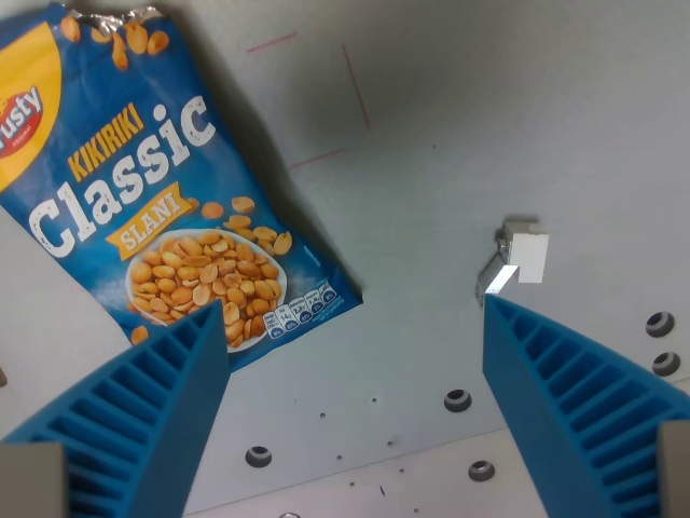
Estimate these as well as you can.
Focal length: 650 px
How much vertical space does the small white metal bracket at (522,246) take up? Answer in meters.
0.023 metres

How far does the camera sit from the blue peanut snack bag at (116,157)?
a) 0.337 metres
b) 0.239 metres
a

